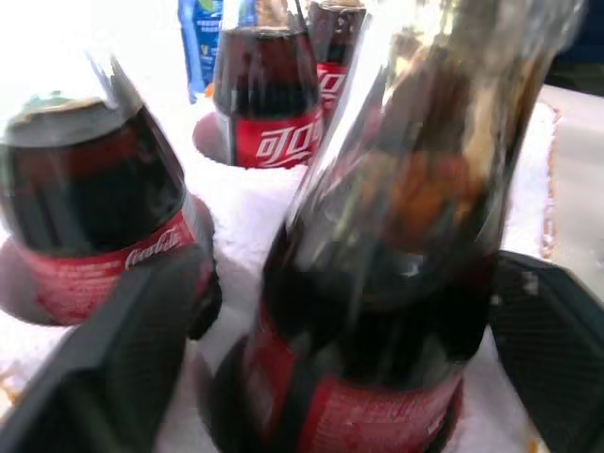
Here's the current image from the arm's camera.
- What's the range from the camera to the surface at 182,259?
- 8.8 centimeters.
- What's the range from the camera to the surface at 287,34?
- 15.2 centimeters.
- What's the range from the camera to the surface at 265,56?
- 15.3 centimeters.
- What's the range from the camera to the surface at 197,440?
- 8.0 centimeters.
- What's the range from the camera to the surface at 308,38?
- 16.2 centimeters.
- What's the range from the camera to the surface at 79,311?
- 10.4 centimeters.
